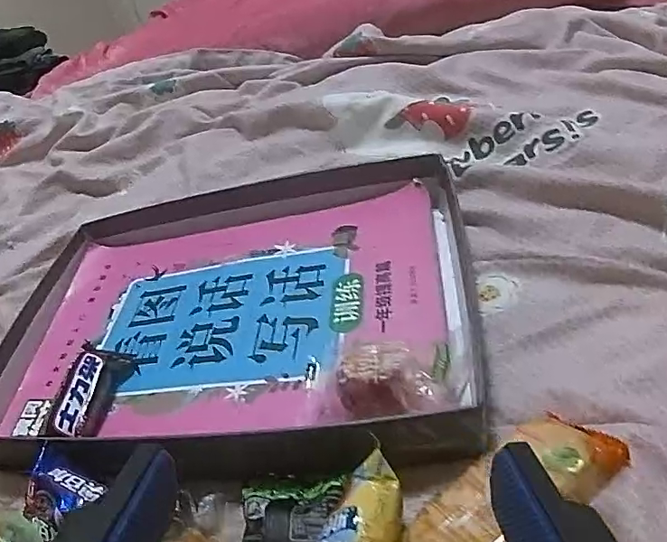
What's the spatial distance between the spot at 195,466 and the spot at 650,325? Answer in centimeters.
23.3
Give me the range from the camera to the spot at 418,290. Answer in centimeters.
31.6
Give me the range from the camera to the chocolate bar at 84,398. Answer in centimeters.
28.6
